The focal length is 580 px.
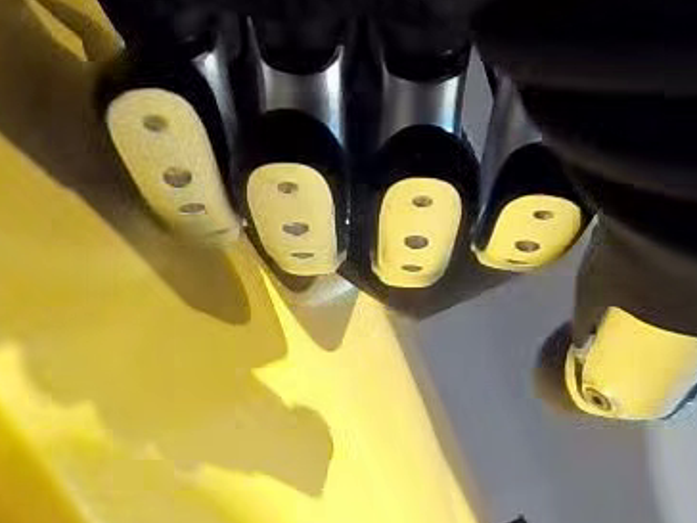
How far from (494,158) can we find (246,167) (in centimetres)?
4.7

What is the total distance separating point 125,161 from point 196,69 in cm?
2.2

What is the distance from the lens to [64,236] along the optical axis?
94mm

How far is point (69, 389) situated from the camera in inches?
2.93

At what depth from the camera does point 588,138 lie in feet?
0.200

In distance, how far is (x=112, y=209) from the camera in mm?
110

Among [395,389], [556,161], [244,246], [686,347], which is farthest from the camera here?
[395,389]

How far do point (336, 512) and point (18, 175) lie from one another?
0.089m

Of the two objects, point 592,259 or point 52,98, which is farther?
point 52,98

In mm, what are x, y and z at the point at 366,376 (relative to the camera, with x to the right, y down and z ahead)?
(6, 39, 196)

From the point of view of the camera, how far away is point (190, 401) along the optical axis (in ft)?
0.325

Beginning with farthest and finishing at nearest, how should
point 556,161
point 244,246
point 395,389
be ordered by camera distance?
point 395,389
point 244,246
point 556,161

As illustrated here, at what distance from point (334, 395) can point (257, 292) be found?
0.037 meters

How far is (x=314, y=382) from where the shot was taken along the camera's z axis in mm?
152

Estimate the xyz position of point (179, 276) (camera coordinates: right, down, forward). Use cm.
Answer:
(-3.2, 0.3, 11.9)

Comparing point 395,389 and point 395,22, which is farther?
point 395,389

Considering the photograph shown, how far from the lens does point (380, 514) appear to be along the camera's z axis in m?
0.151

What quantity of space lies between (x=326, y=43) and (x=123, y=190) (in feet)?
0.153

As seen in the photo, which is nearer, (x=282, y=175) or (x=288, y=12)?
(x=288, y=12)

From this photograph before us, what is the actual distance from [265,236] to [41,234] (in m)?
0.047

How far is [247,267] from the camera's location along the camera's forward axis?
14.9cm

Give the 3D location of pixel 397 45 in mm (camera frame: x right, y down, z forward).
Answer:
(9, -37, 101)

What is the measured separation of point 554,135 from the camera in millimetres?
65
